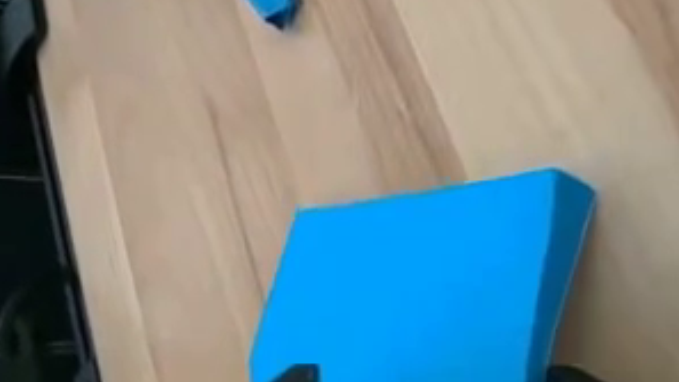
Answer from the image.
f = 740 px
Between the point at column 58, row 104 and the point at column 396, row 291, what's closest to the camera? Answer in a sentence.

Between the point at column 58, row 104 and the point at column 396, row 291, the one closer to the camera is the point at column 396, row 291.

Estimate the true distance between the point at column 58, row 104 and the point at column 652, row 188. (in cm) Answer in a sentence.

The segment joining the point at column 58, row 104 and the point at column 652, row 188 has a length of 22.8 centimeters.

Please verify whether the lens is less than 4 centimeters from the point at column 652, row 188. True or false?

false

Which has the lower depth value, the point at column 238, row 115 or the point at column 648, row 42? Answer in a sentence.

Between the point at column 648, row 42 and the point at column 238, row 115, the nearer to the camera turns out to be the point at column 648, row 42.

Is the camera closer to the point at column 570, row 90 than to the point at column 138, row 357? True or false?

true

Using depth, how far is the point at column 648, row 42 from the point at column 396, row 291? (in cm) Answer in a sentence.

The actual distance between the point at column 648, row 42 and the point at column 396, row 291 is close to 5.4 centimeters.

